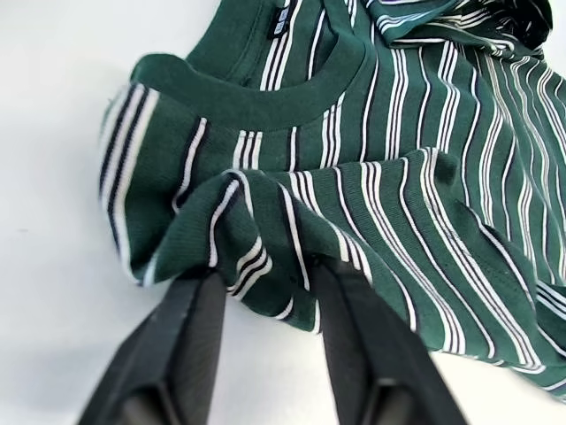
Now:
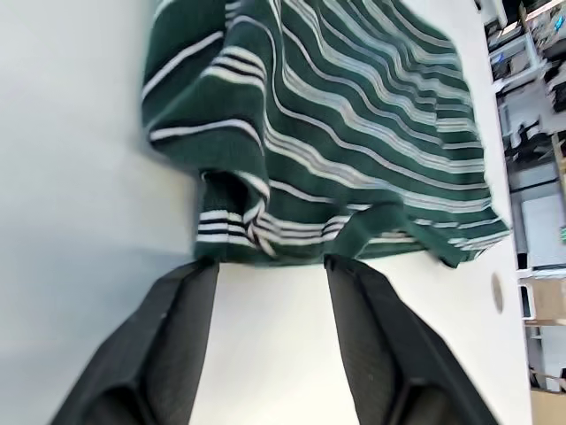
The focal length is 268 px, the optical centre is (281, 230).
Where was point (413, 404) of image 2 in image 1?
on the gripper
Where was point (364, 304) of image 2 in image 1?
on the gripper
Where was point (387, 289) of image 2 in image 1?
on the gripper
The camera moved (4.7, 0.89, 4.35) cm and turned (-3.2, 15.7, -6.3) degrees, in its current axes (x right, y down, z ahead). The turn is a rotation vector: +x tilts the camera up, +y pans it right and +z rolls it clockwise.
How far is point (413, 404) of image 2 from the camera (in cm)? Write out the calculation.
In image 1: it moves with the camera, so can't triangulate
Depth by eye ~ 5.3 cm
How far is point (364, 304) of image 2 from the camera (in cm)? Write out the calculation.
In image 1: it moves with the camera, so can't triangulate
Depth by eye ~ 6.7 cm
